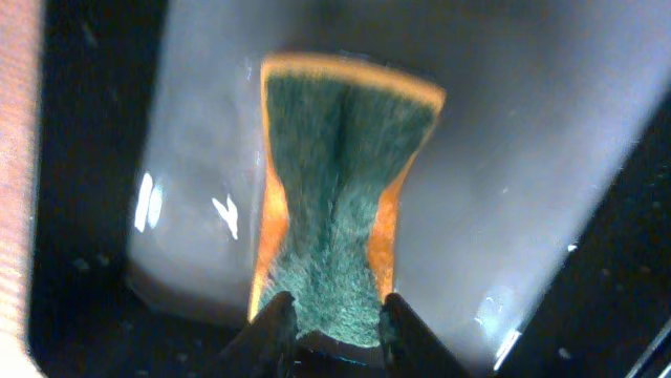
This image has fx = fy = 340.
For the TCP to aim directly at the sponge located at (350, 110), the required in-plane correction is 0.5 cm right and 4.6 cm up.
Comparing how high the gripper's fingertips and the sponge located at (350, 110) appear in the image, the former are lower.
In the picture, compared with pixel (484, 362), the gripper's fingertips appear higher.
